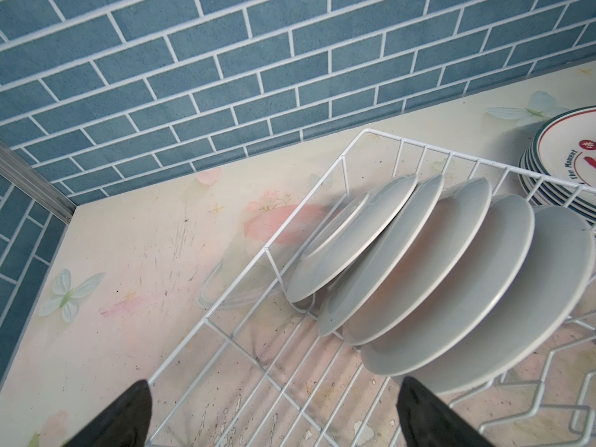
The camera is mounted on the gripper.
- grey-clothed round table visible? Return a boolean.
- False
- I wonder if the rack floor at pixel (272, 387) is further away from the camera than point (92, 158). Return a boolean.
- False
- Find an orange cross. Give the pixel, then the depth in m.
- No orange cross in view, so I can't say.
